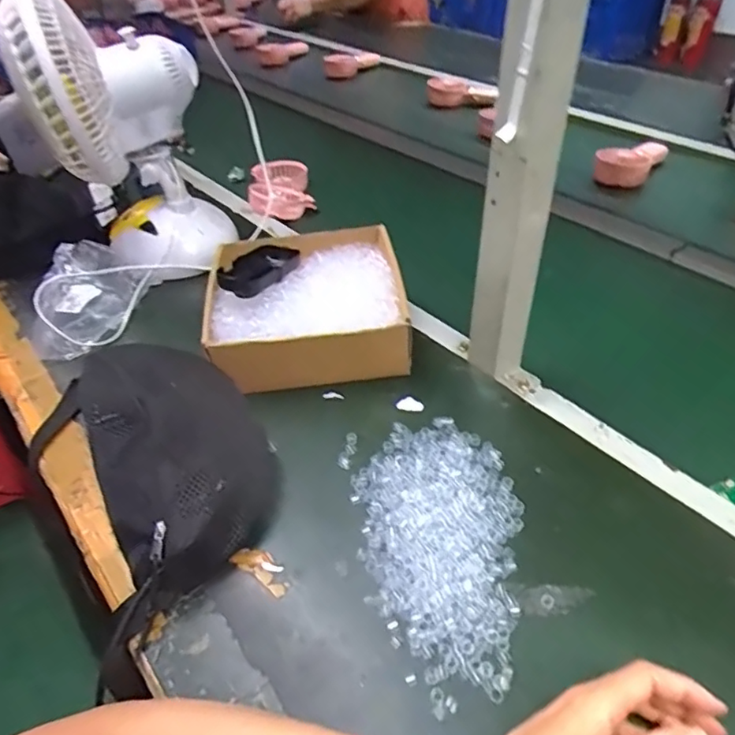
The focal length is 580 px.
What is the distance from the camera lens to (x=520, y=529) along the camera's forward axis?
46.5 centimetres

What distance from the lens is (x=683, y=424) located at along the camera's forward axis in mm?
725

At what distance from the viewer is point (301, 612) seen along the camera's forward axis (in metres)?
0.43

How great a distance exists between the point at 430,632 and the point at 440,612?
15mm

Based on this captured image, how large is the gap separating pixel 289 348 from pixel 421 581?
24.7cm

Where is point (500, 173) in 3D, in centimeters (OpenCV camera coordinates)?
(11.0, -16.1, 48.9)

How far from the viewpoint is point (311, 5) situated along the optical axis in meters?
1.86

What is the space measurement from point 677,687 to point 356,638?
0.20m

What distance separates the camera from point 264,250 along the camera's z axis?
0.67 m

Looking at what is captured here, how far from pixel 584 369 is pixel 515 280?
268mm

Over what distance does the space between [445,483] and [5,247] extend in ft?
2.43

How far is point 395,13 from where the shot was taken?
77.70 inches

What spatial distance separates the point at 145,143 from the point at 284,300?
0.30 m

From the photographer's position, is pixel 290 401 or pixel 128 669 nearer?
pixel 128 669

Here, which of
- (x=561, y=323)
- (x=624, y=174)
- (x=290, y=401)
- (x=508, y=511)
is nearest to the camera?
(x=508, y=511)

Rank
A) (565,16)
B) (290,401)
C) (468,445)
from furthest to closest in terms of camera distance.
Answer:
1. (290,401)
2. (468,445)
3. (565,16)

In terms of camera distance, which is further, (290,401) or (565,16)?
(290,401)

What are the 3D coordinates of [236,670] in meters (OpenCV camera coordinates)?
(-0.091, 0.211, 0.399)

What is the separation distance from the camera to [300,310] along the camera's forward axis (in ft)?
1.91

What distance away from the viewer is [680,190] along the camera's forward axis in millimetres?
1026

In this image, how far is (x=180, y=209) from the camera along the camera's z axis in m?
0.77

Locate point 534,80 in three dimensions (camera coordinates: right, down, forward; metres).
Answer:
(0.122, -0.211, 0.435)

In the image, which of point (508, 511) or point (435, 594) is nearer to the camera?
point (435, 594)
